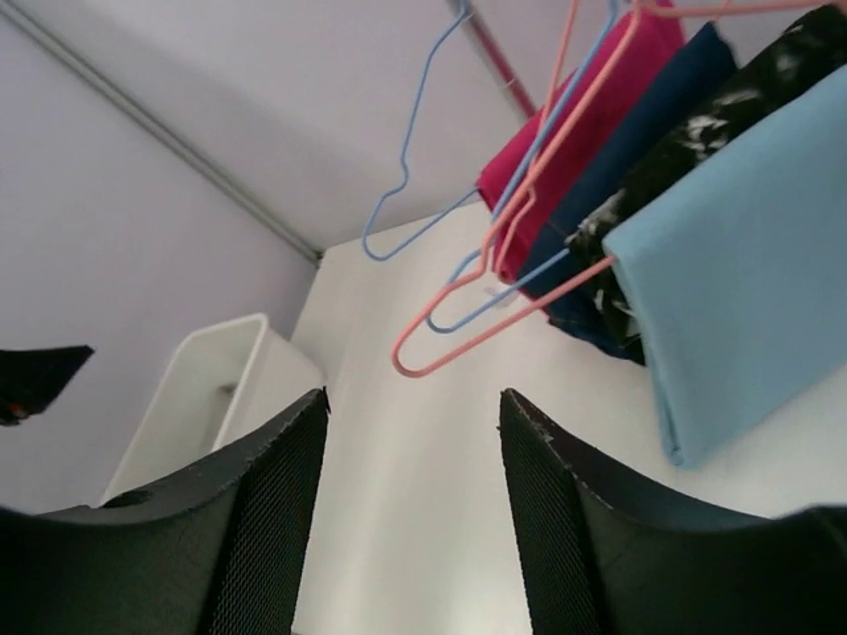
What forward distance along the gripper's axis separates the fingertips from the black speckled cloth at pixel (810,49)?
0.263 metres
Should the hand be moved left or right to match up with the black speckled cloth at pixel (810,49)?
Right
